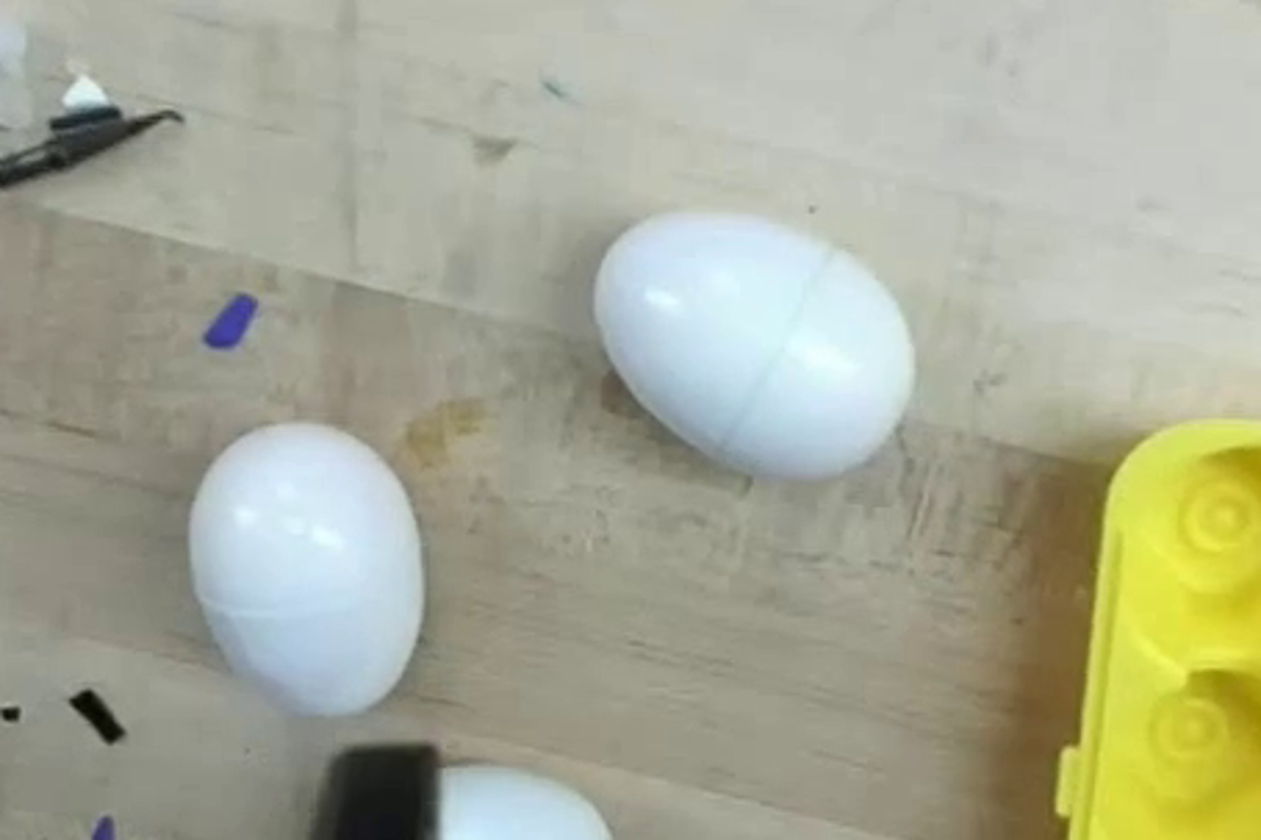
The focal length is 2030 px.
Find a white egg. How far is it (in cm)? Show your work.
Position in the image: (300, 539)
Opposite edges: (306, 425), (306, 713)
Size in pixels = 713 - 425 = 288 px
Physical size ≈ 5.8 cm
Depth = focal length · physical size / size in pixels = 2030 · 5.8 / 288 = 40.9 cm
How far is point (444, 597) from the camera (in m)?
0.434
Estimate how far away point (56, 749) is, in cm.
45.9
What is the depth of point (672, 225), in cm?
37.0
